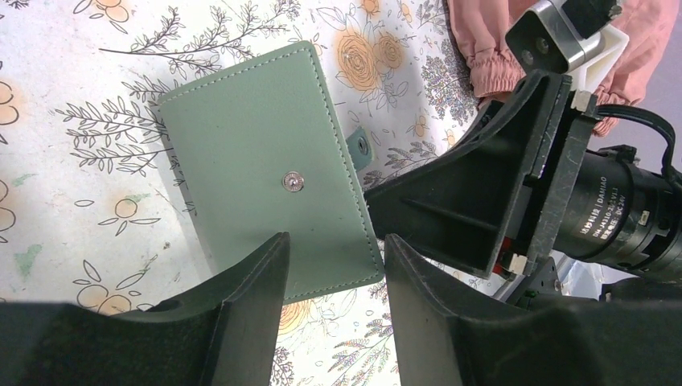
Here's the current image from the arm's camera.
(1) Sanity check: how long is the sage-green folding wallet really? Reply in plain English.
Solution: Lengthwise, the sage-green folding wallet comes in at around 104 millimeters.
(2) I'm curious how wide the sage-green folding wallet is. Reply in plain English.
Solution: A grasp on the sage-green folding wallet requires a jaw opening of about 72 millimeters.
